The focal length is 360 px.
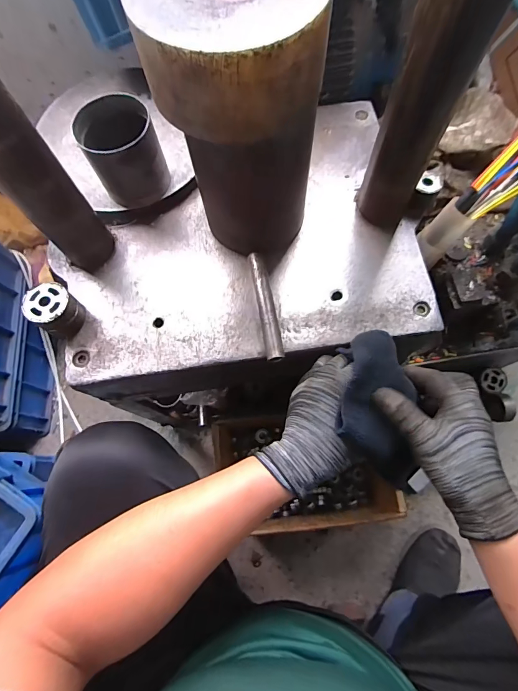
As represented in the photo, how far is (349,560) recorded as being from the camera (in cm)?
72.5

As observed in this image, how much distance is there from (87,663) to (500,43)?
116.0cm

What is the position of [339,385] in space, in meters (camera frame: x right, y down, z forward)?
(0.079, 0.039, 0.348)

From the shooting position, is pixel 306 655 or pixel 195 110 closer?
pixel 195 110

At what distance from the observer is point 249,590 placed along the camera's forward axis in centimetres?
72.0

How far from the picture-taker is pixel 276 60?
23.6cm

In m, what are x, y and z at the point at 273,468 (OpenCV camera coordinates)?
(0.014, 0.117, 0.339)

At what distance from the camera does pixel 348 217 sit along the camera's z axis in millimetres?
483

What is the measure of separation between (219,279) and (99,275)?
159 mm

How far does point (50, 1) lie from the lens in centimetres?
66.7

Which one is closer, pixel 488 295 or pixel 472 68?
pixel 472 68

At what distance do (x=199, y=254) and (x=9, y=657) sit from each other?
41.7 centimetres

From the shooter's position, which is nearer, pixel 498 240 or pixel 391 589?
pixel 498 240

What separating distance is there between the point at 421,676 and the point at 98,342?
1.738ft

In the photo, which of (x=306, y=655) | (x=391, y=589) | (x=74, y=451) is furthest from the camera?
(x=391, y=589)

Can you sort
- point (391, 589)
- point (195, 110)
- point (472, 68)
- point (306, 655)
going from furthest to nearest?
point (391, 589) > point (306, 655) > point (472, 68) > point (195, 110)

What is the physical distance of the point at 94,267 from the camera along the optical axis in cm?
46.4

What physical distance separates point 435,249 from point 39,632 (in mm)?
598

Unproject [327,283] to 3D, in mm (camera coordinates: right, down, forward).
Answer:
(88, -79, 453)

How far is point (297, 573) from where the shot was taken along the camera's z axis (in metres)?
0.721

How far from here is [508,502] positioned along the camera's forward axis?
29.2 centimetres

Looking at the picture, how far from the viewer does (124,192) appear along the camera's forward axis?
44.2 cm

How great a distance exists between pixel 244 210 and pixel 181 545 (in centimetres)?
33.3
